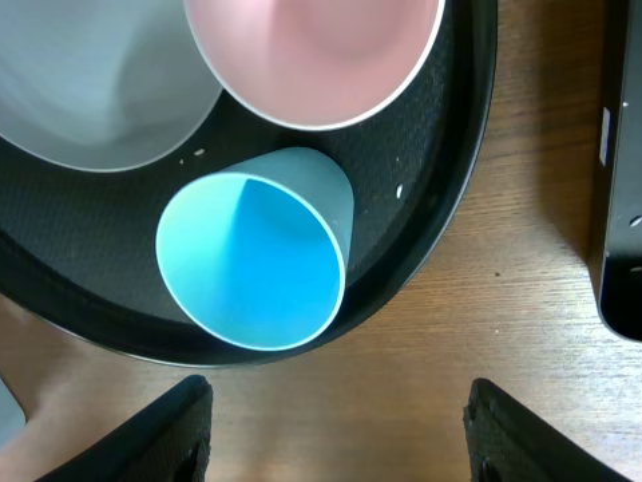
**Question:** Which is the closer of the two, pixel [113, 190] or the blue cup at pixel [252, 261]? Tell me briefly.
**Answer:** The closer one is the blue cup at pixel [252, 261].

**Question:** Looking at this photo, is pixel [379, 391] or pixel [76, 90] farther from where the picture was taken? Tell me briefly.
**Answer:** Probably pixel [379, 391].

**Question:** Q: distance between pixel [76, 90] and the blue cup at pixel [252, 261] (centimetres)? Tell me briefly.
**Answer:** Straight line: 13.9 cm.

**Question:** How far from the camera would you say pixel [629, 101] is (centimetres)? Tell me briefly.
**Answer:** The camera is 18.8 cm from pixel [629, 101].

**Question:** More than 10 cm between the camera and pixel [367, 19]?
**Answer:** yes

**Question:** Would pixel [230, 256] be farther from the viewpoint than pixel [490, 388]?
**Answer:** yes

